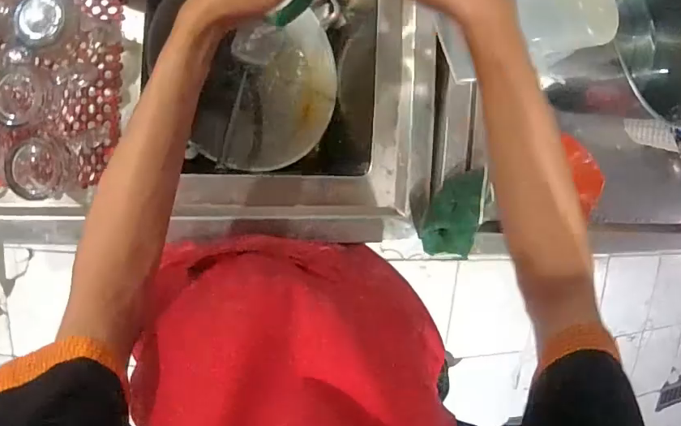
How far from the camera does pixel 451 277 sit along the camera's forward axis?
179.9 cm

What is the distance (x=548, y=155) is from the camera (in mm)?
363

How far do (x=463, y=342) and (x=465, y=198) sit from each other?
4.204 feet

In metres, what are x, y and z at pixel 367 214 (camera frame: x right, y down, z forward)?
(0.041, 0.003, 0.772)

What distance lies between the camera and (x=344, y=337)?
1.350 ft

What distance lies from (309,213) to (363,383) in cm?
40.8

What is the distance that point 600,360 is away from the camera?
1.174ft

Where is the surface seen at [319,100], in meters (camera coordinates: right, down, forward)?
(-0.038, -0.213, 0.937)

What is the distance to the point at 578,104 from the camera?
80.0cm

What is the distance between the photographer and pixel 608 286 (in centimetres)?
210.0

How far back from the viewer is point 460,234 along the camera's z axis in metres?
0.74

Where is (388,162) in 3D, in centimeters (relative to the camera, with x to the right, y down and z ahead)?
(7.5, -7.8, 77.6)

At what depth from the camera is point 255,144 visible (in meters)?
0.95

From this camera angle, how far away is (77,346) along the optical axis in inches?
11.96
